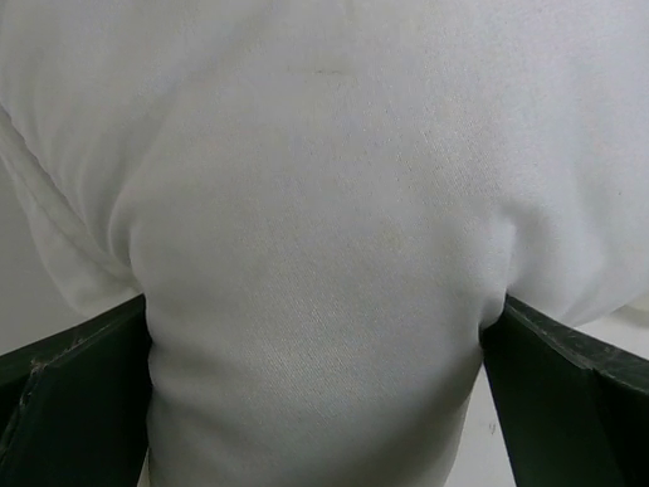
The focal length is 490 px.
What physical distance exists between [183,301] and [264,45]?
58 mm

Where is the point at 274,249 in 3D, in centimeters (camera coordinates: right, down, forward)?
(-1.0, 0.1, 10.5)

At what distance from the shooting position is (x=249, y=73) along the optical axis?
0.346ft

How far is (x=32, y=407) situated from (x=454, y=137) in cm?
9.4

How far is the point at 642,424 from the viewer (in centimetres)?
6.6

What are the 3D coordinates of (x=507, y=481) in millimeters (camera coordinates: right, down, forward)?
(127, 164, 333)

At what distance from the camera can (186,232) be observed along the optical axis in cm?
10.5

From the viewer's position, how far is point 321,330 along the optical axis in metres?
0.11

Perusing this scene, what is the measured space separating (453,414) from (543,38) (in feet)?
0.31

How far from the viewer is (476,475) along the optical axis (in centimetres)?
31.8

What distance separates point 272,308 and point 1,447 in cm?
5.1

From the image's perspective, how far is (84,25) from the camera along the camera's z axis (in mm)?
116

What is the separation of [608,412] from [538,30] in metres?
0.09

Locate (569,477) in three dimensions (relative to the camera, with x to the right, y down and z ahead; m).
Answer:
(0.045, 0.043, 0.088)

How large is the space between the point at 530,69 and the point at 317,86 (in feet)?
0.17

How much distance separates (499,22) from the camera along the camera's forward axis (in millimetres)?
111

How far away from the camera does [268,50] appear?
10.6 cm

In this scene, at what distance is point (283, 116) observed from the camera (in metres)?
0.10
